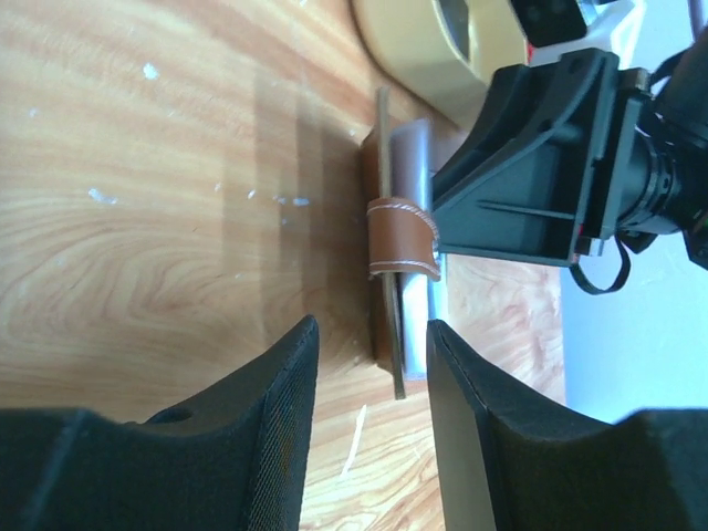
The distance between the lens and the spot at pixel [337, 167] is 213 millimeters.
A straight line from the spot at pixel [76, 208] to the spot at pixel [337, 167] would be 116 millimeters long.
Between the spot at pixel [176, 280] and the spot at pixel [76, 208], the object deeper in the scene is the spot at pixel [176, 280].
Between the spot at pixel [267, 294] and the spot at pixel [344, 344], the object deeper in the scene is the spot at pixel [344, 344].
Relative to the camera, the spot at pixel [121, 293] sits at a depth of 126 millimeters.
